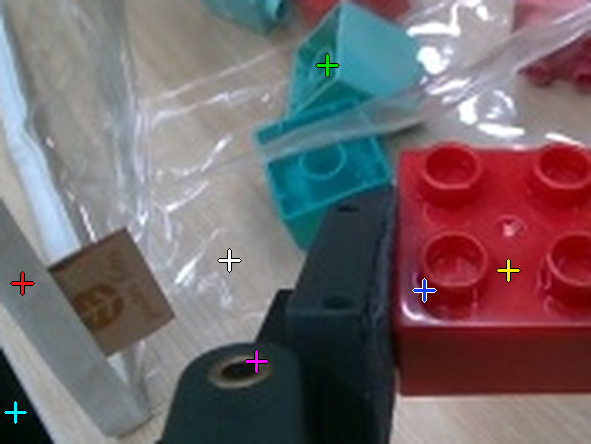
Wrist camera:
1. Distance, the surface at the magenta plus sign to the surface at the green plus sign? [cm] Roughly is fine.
15
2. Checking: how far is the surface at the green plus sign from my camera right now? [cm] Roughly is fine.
21
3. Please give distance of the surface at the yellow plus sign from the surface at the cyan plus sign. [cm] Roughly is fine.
26
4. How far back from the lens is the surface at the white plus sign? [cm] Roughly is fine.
22
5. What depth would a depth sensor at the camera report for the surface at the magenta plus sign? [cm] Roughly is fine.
7
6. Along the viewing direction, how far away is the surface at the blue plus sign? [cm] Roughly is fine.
9
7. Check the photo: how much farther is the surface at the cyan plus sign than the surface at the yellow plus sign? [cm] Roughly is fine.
21
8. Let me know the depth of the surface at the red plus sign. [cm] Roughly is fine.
16
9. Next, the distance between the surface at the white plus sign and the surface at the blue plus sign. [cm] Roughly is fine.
14
